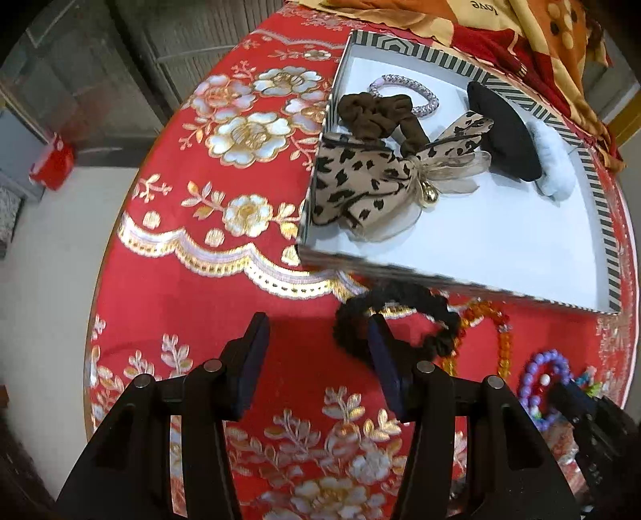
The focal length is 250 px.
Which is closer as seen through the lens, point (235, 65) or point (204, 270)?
point (204, 270)

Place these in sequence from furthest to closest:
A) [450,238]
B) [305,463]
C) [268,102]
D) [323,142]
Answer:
1. [268,102]
2. [450,238]
3. [305,463]
4. [323,142]

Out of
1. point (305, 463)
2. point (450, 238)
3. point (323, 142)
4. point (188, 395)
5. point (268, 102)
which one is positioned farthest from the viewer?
point (268, 102)

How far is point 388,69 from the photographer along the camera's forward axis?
183mm

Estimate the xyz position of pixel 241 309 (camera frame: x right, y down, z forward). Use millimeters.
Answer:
(-43, 27, 134)

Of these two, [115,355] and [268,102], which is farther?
[268,102]

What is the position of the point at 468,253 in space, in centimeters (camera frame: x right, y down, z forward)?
(10.0, -0.5, 14.2)

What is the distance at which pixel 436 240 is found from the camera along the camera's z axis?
14.3 cm

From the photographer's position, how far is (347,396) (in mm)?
123

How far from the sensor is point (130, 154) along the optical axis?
1.102 metres

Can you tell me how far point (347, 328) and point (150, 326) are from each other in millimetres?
122

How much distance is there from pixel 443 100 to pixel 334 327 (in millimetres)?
224

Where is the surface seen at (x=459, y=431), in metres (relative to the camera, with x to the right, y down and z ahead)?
(0.095, 0.113, 0.115)

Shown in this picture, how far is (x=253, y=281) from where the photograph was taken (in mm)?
138

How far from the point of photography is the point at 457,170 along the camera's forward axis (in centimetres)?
14.1

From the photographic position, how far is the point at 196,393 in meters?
0.063

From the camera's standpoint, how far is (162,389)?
2.65 inches

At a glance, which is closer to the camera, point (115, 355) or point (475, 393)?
point (475, 393)

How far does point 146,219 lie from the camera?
0.449 ft

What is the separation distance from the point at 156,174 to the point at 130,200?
1.06 inches

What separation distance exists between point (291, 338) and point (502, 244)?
161 millimetres

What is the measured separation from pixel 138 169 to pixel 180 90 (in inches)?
24.19

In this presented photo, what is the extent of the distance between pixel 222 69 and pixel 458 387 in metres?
0.286
